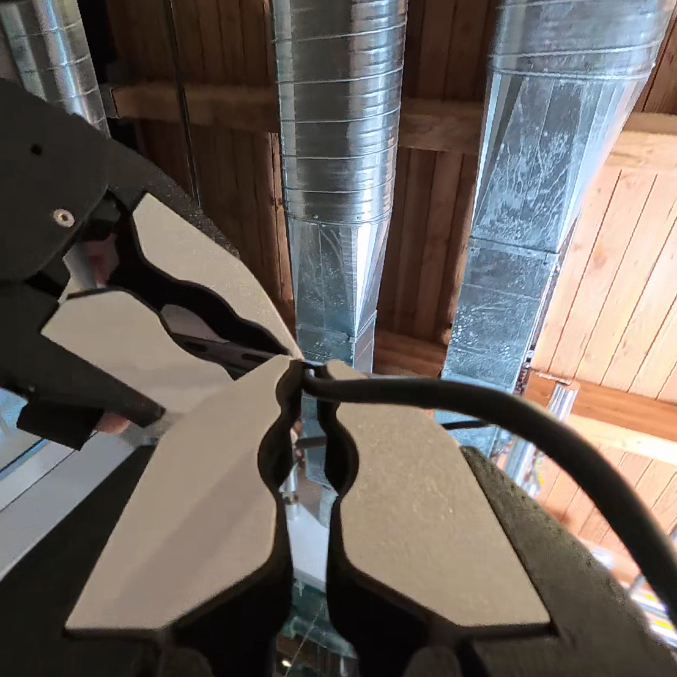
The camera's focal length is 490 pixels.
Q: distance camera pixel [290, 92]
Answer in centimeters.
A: Estimated at 182.4 cm.
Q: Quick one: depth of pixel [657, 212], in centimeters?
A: Depth: 217.3 cm.
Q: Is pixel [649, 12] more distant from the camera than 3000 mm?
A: no
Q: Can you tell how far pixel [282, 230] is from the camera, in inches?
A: It's 119.1 in away.
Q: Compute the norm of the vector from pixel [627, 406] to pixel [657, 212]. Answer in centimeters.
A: Approximately 92.5 cm.
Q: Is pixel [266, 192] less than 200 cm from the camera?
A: no
